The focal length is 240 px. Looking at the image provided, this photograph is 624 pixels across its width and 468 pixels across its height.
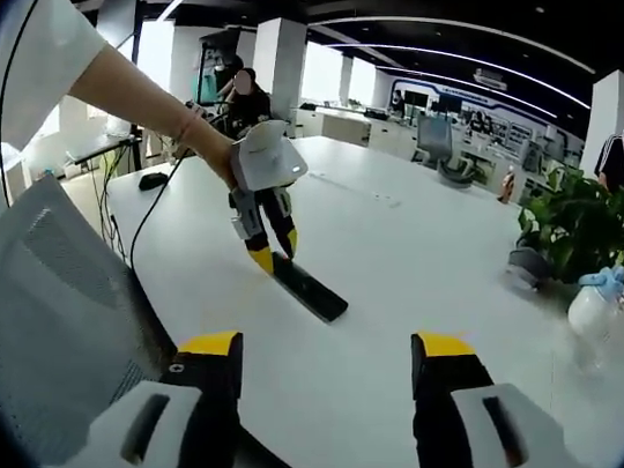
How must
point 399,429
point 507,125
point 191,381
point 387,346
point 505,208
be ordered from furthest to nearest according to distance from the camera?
point 507,125, point 505,208, point 387,346, point 399,429, point 191,381

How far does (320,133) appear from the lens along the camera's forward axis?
327.3cm

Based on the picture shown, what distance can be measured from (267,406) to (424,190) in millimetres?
766

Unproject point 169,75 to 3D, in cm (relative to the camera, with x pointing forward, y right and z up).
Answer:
(311.4, -260.6, 276.9)

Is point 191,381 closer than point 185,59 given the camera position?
Yes

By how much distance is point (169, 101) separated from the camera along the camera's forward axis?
221 millimetres

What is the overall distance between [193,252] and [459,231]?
58.2 centimetres

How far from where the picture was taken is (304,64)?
3.879m

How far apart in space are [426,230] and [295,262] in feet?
1.040

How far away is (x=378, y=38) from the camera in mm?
3707

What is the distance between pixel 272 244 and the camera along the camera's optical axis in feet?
1.403

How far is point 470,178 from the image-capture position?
31.65 inches

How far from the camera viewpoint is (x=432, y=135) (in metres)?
2.040

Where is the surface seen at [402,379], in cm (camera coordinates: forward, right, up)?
(22.3, 9.8, -16.4)

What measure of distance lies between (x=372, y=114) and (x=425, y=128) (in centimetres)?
154.3

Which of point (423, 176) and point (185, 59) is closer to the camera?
point (423, 176)

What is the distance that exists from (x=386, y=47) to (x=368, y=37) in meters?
0.666

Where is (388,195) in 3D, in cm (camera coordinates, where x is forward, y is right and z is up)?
(66.8, 21.9, 10.9)

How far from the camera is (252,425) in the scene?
17.3 cm

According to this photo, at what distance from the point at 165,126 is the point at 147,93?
0.165ft

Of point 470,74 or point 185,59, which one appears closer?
point 185,59

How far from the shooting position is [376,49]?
4392 mm

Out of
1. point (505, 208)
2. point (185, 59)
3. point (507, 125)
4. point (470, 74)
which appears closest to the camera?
point (505, 208)
